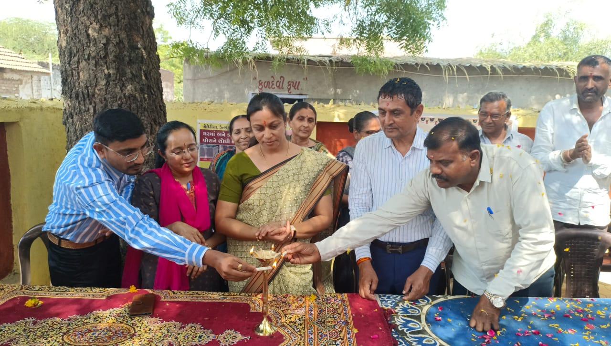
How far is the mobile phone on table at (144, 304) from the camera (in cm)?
215.6
